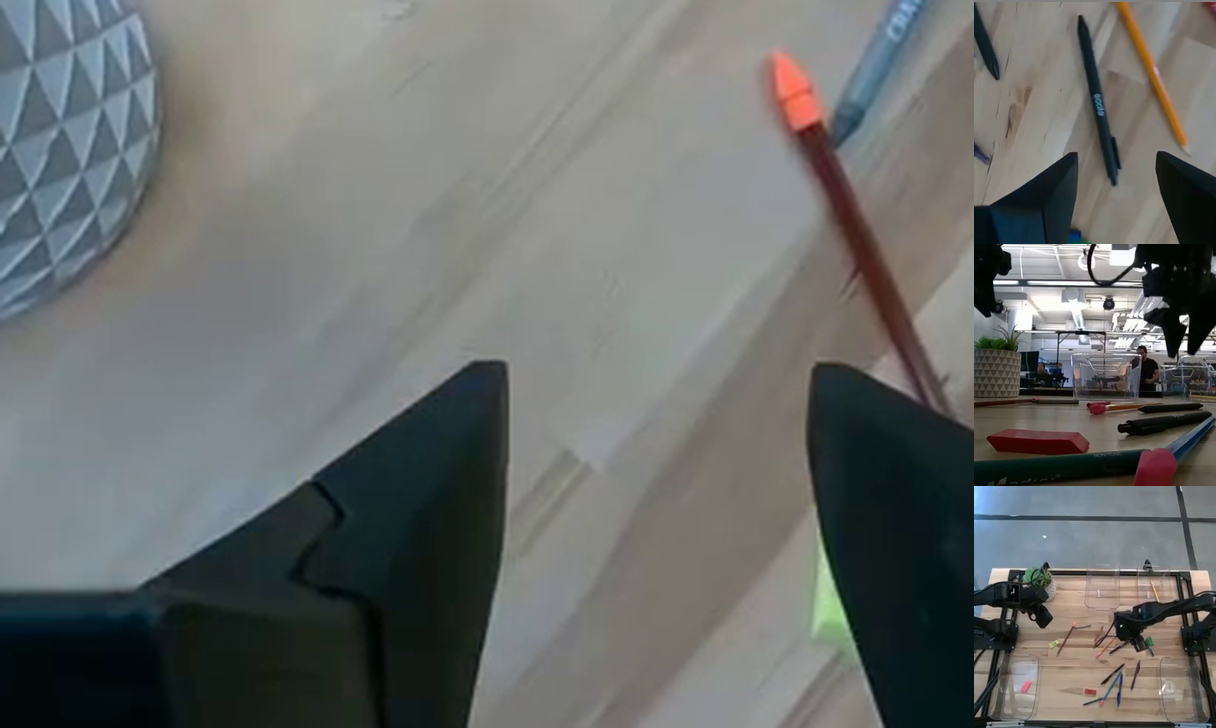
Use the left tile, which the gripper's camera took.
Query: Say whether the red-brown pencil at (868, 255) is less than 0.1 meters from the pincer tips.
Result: No.
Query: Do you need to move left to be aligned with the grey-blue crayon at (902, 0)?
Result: No.
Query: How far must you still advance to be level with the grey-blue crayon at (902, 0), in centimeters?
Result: 21.0 centimeters.
